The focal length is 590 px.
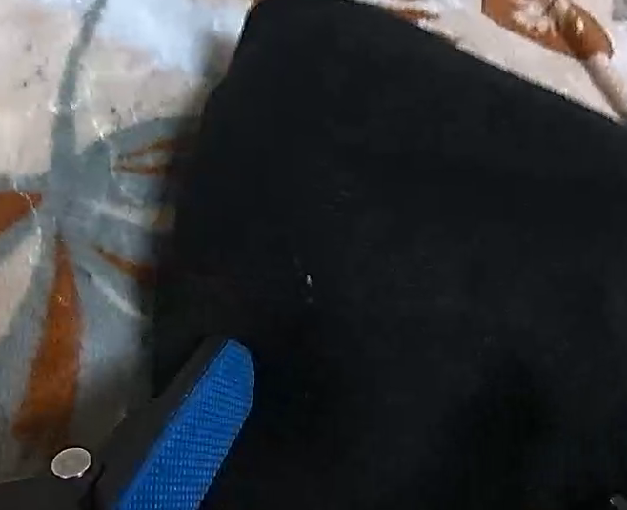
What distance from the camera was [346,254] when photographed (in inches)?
5.27

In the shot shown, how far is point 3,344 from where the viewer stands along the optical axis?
0.317ft

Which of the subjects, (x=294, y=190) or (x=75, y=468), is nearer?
(x=75, y=468)

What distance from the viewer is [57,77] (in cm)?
12.4

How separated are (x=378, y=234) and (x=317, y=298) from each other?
23 millimetres

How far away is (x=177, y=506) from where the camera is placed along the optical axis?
0.09 metres

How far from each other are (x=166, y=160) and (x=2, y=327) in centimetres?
5.2

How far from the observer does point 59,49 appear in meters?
0.13

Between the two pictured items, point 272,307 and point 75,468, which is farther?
point 272,307

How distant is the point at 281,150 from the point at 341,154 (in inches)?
0.58

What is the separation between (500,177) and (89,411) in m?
0.12

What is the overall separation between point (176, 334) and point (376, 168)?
6.2 cm

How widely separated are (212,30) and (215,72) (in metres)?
0.02

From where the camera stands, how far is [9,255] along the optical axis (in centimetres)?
10.3

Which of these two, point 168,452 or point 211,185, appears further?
point 211,185

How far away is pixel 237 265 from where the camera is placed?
0.12 m

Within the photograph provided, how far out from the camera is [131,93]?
0.434ft

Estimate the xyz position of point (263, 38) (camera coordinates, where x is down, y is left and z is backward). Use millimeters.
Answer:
(-54, 14, -146)

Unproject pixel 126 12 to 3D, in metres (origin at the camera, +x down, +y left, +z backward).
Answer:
(-0.059, 0.052, -0.142)

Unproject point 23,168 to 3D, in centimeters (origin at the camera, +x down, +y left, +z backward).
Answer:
(-1.5, 6.0, -11.2)

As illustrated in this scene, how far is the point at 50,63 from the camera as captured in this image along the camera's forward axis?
124 mm
